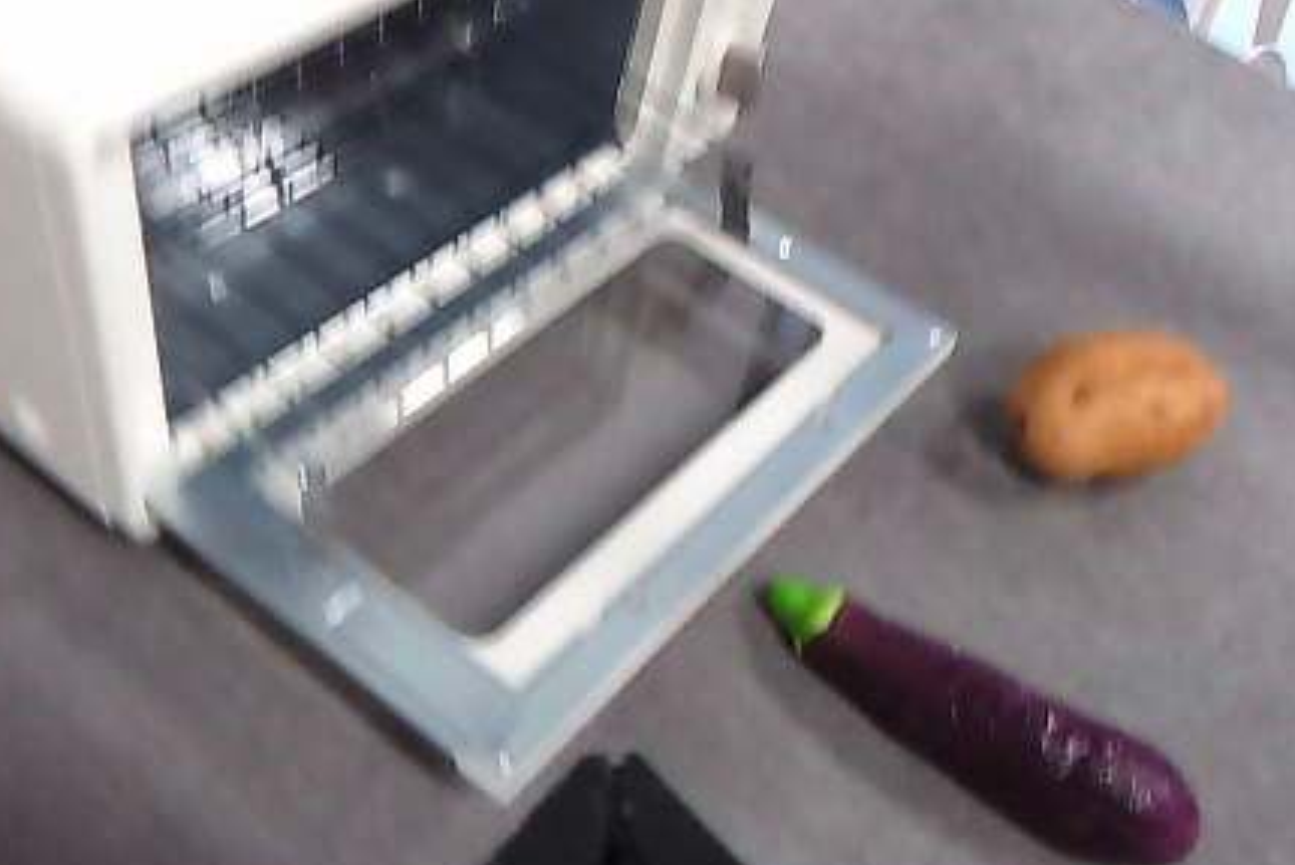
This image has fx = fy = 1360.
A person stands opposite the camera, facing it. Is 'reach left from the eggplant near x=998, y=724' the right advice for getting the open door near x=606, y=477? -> No
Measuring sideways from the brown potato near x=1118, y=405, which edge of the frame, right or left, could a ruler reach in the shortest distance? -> Right
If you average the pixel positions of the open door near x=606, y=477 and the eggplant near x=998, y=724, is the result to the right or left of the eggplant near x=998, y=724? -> Left
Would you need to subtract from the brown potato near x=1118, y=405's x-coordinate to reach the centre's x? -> Yes
